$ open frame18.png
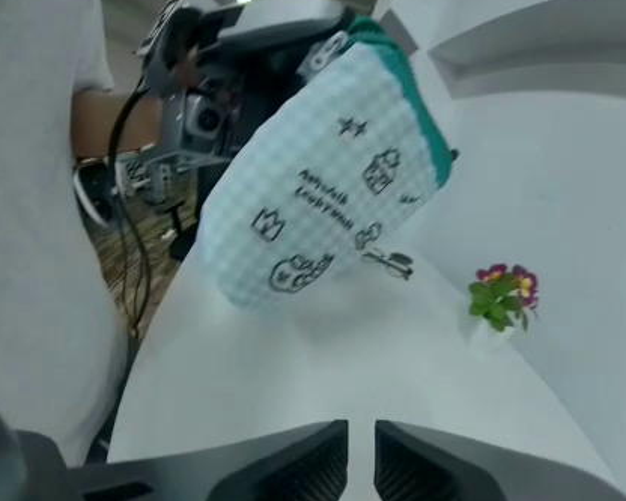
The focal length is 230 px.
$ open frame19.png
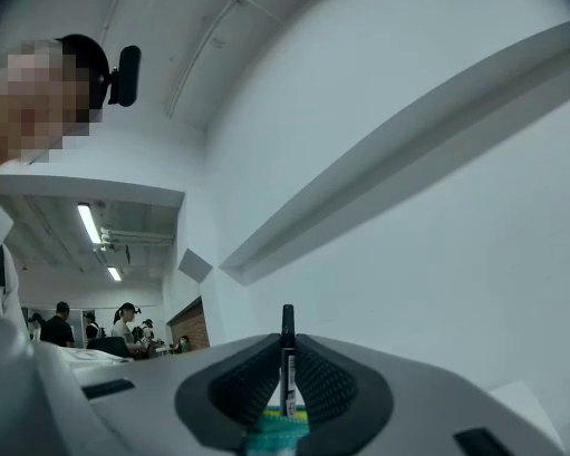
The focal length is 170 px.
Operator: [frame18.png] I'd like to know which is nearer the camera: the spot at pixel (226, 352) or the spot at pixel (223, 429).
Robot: The closer one is the spot at pixel (223, 429).
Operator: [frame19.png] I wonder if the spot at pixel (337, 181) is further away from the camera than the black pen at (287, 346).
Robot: yes
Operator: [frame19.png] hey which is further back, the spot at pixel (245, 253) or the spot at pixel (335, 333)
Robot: It's the spot at pixel (245, 253).
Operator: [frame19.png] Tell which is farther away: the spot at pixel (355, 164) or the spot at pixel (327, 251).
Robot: The spot at pixel (327, 251), I'd say.
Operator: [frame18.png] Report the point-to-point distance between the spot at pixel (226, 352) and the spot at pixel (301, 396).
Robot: The distance is about 4.2 inches.
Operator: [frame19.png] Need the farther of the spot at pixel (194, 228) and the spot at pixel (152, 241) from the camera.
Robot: It's the spot at pixel (152, 241).
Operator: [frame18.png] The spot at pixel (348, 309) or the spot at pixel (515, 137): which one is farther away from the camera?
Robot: Farther: the spot at pixel (515, 137)
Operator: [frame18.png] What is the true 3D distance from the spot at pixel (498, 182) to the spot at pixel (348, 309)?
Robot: Close to 23.4 inches.
